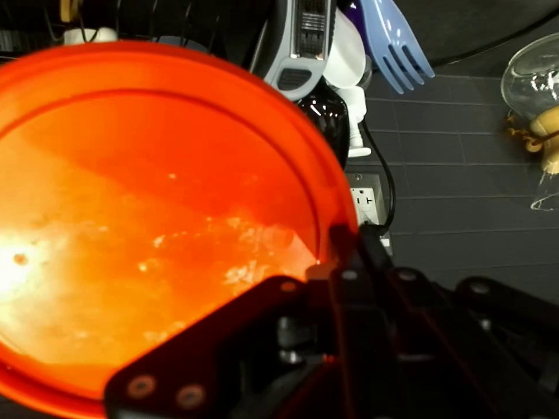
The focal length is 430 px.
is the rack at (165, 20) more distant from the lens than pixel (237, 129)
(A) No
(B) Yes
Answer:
B
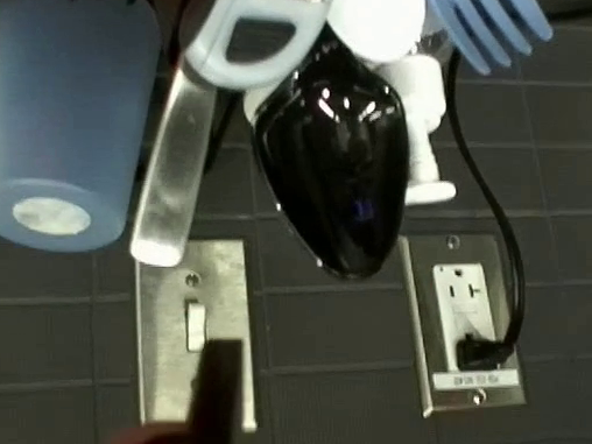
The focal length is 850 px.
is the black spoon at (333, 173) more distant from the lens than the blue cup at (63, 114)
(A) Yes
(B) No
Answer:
B
